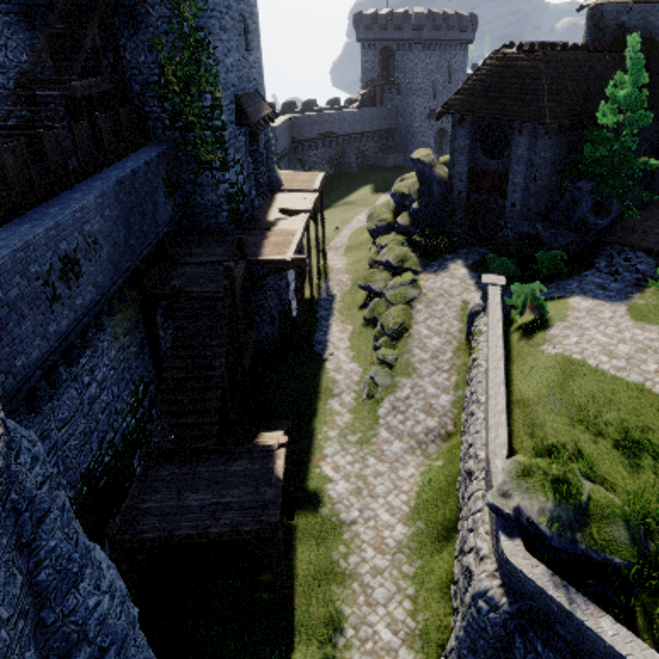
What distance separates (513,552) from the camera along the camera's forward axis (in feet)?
36.2

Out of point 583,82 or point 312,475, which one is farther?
point 583,82

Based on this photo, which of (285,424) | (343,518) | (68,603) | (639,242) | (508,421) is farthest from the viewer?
(639,242)

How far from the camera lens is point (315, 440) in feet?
70.5

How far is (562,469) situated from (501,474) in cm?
170

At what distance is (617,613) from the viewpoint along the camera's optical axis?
10.2 m

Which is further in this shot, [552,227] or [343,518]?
[552,227]

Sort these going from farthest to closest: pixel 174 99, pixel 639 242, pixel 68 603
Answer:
pixel 639 242, pixel 174 99, pixel 68 603

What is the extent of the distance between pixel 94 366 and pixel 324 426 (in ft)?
29.6

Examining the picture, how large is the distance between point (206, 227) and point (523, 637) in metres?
20.9

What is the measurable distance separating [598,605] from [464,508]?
4.88 meters

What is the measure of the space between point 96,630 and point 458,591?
8136mm

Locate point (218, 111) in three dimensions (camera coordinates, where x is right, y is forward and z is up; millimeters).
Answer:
(-4502, 23474, 9185)

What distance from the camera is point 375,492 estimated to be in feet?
62.0

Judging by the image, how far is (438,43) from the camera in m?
63.9

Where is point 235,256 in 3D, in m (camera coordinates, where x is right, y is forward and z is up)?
(-3.68, 22.82, 3.01)

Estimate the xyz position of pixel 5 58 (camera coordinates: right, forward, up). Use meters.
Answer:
(-12.74, 23.32, 10.86)

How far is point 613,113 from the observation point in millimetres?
26211

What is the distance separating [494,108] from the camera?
1111 inches

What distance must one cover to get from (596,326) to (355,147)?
5176cm

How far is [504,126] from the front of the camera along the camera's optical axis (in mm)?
28389

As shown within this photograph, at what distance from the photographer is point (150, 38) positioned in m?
22.2
